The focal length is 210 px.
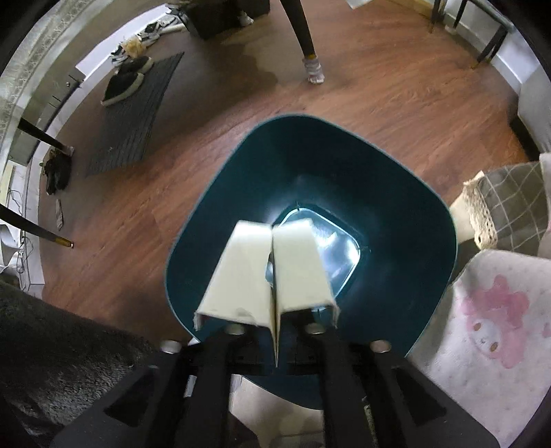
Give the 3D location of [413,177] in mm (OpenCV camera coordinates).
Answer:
(120, -47, 150)

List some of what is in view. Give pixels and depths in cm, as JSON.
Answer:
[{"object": "dark mat", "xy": [137, 110], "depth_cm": 57.3}, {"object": "bin", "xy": [212, 193], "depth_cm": 17.8}]

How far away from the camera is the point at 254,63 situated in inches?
20.56

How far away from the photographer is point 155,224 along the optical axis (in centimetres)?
49.7

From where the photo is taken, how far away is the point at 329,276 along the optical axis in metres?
0.414

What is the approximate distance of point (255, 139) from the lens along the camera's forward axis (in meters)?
0.179

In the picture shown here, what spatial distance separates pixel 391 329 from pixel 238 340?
0.187 metres

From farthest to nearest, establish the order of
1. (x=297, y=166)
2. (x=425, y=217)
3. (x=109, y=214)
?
(x=109, y=214), (x=297, y=166), (x=425, y=217)

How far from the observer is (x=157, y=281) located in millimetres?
478

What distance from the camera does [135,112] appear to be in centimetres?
57.3

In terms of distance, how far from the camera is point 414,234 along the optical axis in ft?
0.688

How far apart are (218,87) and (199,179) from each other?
31.8 centimetres

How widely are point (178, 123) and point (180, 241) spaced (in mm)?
535

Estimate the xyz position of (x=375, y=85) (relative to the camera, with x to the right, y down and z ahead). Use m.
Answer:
(0.295, -0.429, 0.457)

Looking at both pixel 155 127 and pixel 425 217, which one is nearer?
pixel 425 217

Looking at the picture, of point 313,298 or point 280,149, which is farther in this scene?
point 280,149

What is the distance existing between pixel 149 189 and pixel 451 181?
0.825 meters

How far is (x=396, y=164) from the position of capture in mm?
154
